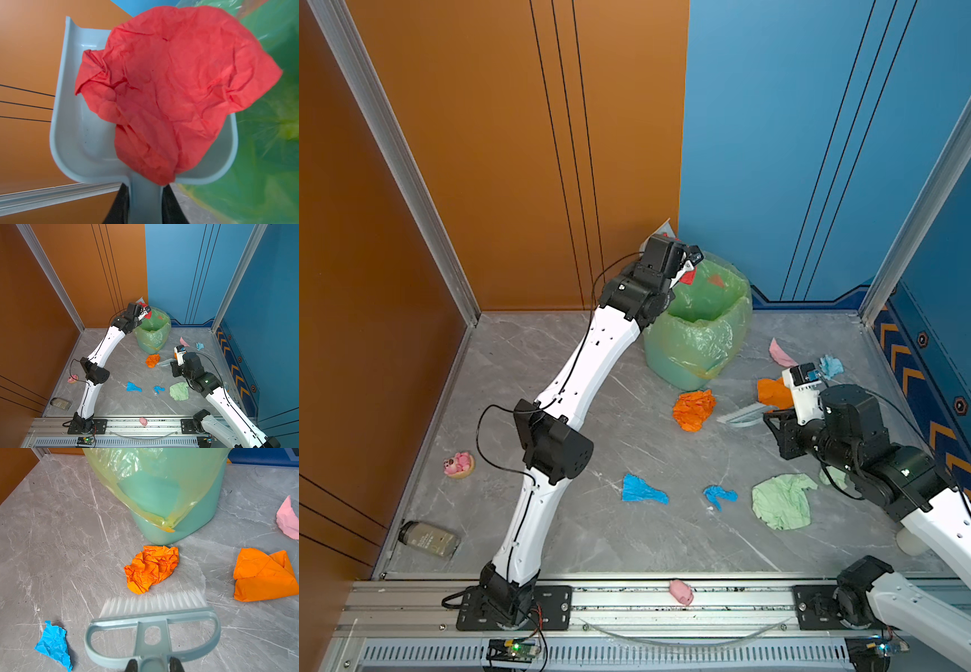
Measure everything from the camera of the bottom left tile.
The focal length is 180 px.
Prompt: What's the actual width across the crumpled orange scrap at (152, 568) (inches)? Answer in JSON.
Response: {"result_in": 3.2}

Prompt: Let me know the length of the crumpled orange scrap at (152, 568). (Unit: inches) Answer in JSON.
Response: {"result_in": 4.6}

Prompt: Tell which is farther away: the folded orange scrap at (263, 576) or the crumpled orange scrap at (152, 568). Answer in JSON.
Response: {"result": "crumpled orange scrap"}

